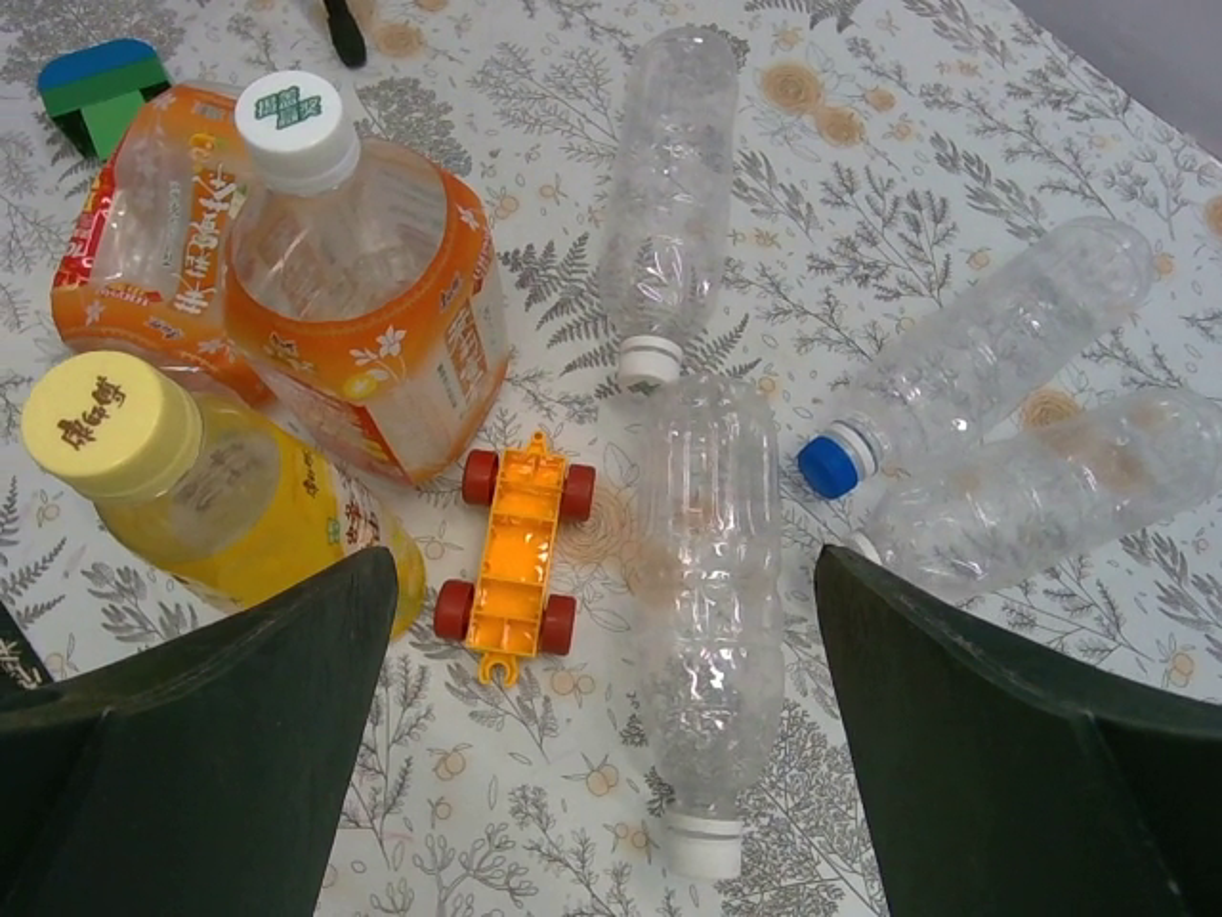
the white cap @ 302,144_width	0.027 metres
depth order the white cap @ 302,144 vs the yellow cap @ 111,428 - farther	the white cap
real distance the yellow bottle @ 193,478 to the yellow cap @ 111,428	0.021 metres
